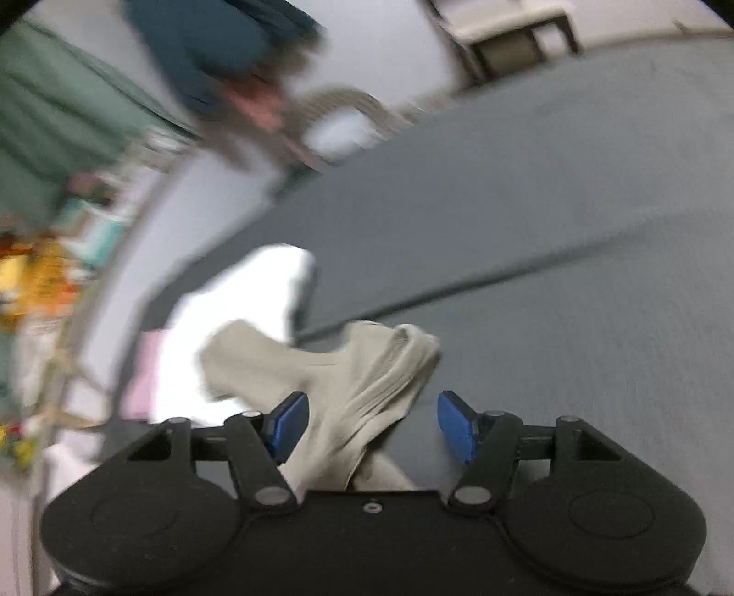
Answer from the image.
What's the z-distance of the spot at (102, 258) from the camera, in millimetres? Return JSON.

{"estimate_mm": 754}

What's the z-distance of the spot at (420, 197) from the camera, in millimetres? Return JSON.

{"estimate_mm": 339}

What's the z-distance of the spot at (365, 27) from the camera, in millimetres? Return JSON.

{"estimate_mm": 1032}

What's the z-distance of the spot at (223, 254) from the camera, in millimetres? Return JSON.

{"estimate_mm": 550}

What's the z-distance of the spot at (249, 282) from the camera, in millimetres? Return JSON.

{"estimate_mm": 349}

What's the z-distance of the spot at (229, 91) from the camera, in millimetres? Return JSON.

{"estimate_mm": 970}

